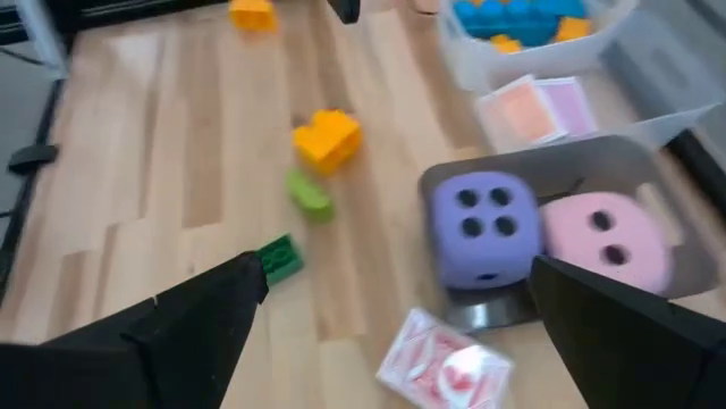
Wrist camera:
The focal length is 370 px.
Imagine arms parked at each side of the frame. Which arm, left or right, would need to stretch more to reach the purple die at (488, 228)? left
In a list sorted by decreasing x-coordinate, would an object exactly at the image centre come after or before the pink die at (604, 233)? after
Do you agree or disagree: the gripper isn't to the right of the pink die at (604, 233) in the wrist camera image. agree
Where should a robot be, left or right of the purple die at (488, 228), to push it away from the side edge of the picture it's nearest? right
